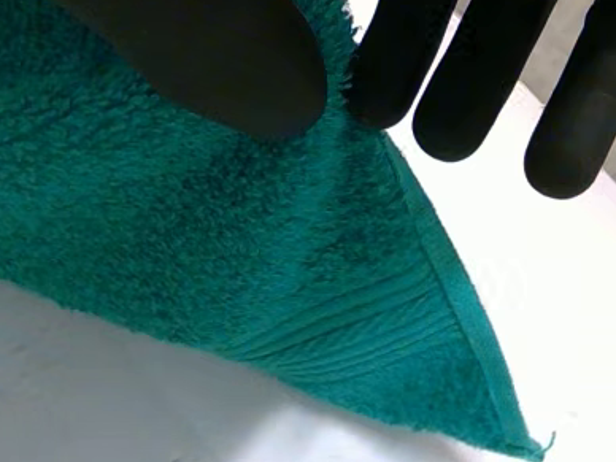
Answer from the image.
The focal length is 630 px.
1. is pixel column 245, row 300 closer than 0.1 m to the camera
No
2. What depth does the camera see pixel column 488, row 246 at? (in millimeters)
The depth is 342 mm.
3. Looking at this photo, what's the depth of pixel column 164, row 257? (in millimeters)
Pixel column 164, row 257 sits about 172 mm away.
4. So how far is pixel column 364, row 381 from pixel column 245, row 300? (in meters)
Approximately 0.050 m.
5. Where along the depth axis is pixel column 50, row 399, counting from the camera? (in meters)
It's roughly 0.163 m from the lens.
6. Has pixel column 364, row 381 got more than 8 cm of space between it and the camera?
Yes
